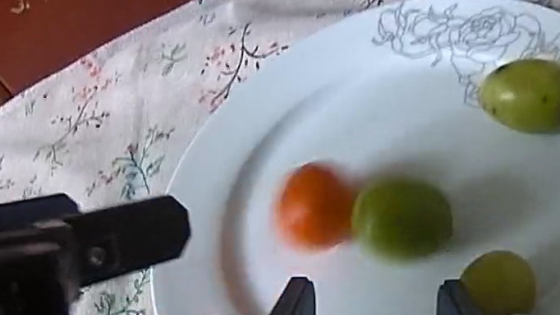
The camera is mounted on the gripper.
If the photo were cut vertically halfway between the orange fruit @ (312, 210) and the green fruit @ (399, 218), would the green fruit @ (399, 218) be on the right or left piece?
right
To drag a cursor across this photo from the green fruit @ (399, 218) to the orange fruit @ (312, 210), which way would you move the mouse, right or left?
left
